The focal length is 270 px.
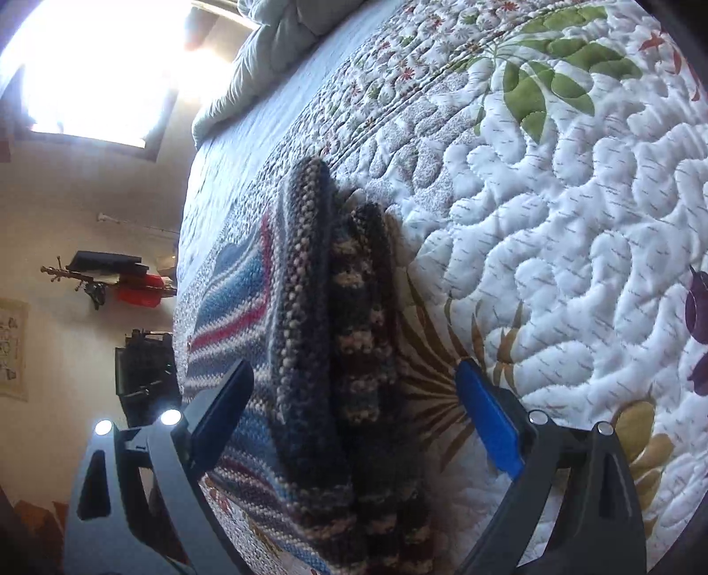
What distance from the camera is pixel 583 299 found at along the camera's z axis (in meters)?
0.072

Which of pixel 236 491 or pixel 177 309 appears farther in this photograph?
pixel 177 309

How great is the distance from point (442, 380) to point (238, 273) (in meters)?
0.149

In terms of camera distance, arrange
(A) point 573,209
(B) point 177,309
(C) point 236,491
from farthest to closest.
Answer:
(B) point 177,309 → (C) point 236,491 → (A) point 573,209

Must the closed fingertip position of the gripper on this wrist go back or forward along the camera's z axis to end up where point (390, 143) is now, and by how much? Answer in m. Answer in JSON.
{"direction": "forward", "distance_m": 0.031}

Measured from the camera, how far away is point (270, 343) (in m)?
0.110

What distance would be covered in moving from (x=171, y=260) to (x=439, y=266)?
281.1 centimetres

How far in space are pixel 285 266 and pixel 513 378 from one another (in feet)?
0.341

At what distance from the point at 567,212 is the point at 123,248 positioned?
3058 mm

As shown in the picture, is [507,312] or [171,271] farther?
[171,271]

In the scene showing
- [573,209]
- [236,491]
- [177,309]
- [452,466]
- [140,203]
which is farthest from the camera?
[140,203]

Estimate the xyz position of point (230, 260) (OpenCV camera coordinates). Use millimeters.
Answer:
(-105, -25, 211)

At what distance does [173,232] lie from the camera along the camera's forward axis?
243.3 centimetres

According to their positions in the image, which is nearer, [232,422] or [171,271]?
[232,422]

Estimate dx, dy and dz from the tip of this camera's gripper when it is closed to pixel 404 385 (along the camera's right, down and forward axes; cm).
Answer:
(2.4, 1.2, 0.2)

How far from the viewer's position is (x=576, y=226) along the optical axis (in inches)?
2.97

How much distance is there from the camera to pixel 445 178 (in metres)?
0.128

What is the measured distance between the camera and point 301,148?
272 millimetres

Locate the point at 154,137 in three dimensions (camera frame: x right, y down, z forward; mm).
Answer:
(-1531, -1166, 1391)

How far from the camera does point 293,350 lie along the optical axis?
96 mm

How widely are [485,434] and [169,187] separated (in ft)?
8.828

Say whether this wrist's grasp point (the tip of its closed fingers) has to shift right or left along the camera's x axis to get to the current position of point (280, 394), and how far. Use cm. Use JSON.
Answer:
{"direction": "left", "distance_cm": 2.9}

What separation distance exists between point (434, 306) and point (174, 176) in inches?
99.78

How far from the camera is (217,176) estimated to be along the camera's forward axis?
74.0cm

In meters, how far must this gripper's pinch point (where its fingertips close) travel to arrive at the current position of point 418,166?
0.114

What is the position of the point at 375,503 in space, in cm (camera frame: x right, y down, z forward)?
(0.9, 9.2, 9.1)

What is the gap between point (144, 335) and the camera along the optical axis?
1659 mm
